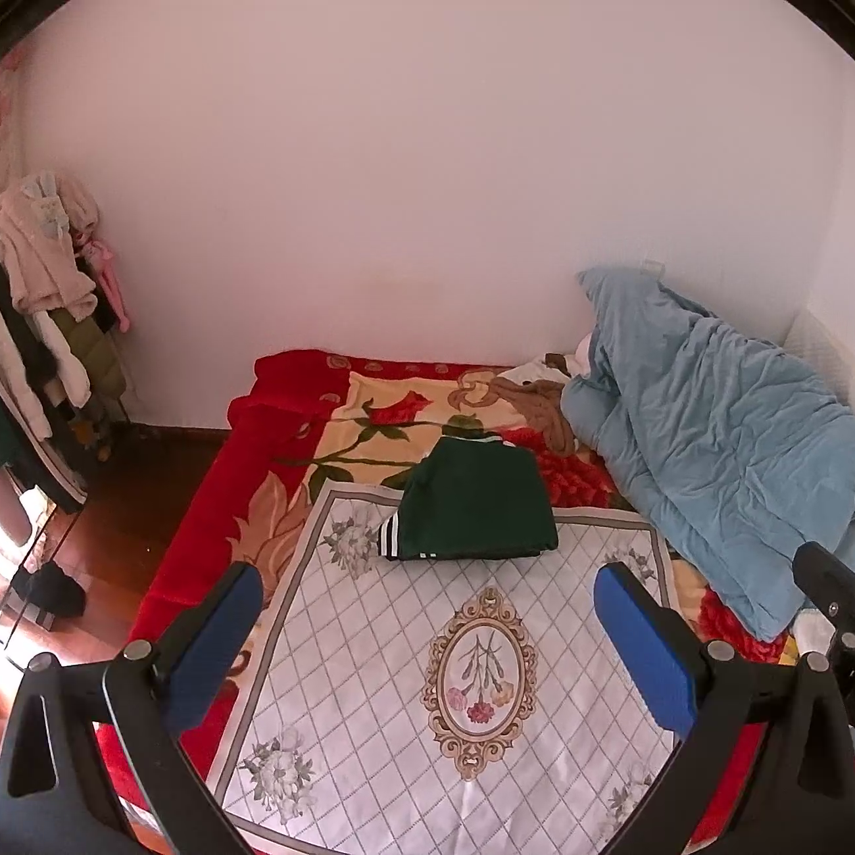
Q: The location of the white quilted cloth located at (397, 684): how do I move the folded green garment located at (473, 500) there, using the camera's left/right, up/down and forward/back? (Unit: centimeters)
A: left: 18.2, down: 39.0 and back: 21.5
Q: Quick one: the folded green garment located at (473, 500) wider than 80 centimeters?
A: no
